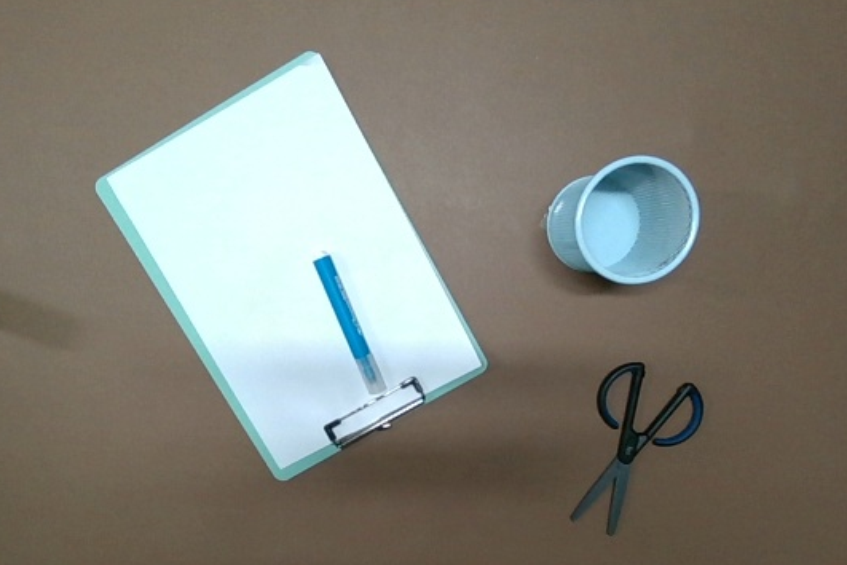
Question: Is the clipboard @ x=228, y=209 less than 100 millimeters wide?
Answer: nope

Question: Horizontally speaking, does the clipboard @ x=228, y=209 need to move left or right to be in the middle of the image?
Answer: right

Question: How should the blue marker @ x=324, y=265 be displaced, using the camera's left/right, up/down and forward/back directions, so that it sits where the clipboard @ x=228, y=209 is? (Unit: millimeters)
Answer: 83 millimeters left, then 49 millimeters up, then 3 millimeters forward

